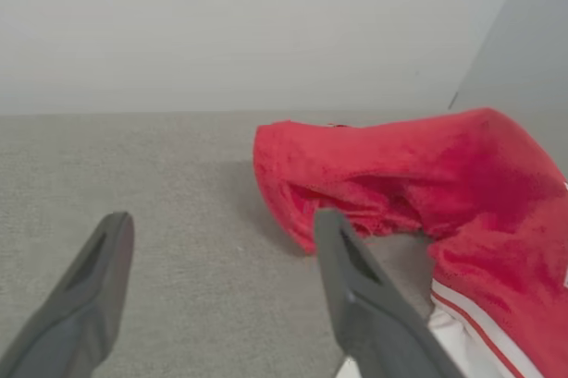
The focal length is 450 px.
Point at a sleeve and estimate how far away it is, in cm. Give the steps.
Pixel: (426, 174)
Edge pixels: (261, 190), (551, 161)
Span in pixels = √((551 - 261)² + (190 - 161)²) = 291 px
Real span ≈ 18.0 cm
Distance = focal length · real span / span in pixels = 450 · 18.0 / 291 = 27.8 cm
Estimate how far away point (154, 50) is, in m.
0.56
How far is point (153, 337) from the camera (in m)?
0.24
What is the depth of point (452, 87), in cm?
77.4
